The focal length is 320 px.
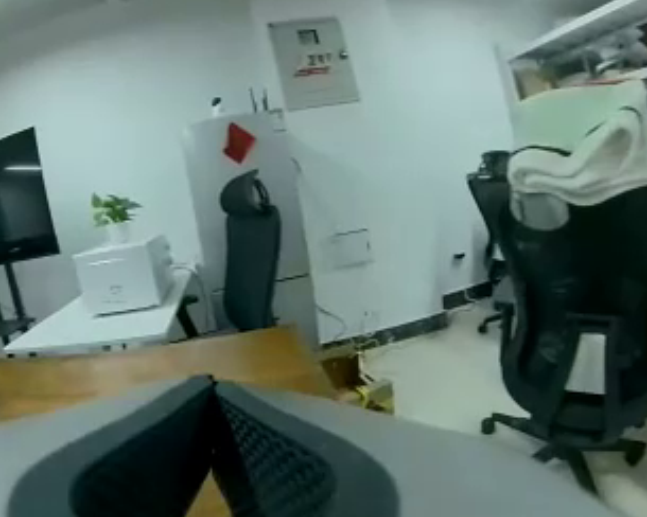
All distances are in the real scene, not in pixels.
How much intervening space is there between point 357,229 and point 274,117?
89.0 cm

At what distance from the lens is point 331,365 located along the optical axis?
1.710 m

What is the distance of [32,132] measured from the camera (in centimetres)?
109.0

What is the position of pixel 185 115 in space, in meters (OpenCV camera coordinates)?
(-0.846, -0.932, 1.802)

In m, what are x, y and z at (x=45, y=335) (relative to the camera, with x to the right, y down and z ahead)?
(-0.952, 0.313, 0.848)

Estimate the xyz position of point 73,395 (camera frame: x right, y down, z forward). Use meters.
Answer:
(-0.554, 0.347, 0.574)

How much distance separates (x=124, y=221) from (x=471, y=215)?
2.432 meters

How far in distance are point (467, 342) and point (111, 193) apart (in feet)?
8.285

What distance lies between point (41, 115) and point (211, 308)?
1.812m

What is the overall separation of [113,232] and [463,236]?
2.406 meters

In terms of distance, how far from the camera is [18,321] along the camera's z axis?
134.3cm

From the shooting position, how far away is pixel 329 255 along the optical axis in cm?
202.4

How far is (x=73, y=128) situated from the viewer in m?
1.579

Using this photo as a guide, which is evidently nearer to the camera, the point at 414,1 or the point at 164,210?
the point at 164,210

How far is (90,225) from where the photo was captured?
68.23 inches

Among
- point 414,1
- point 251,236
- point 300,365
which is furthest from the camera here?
point 414,1

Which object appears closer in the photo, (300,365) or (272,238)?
(300,365)

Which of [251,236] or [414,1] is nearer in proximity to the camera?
[251,236]

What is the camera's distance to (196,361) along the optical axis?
2.485ft

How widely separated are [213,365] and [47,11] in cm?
269.7

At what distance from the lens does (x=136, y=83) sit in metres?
1.664

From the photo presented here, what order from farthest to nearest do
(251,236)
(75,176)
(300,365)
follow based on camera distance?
(75,176) → (251,236) → (300,365)

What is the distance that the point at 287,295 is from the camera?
1658 millimetres
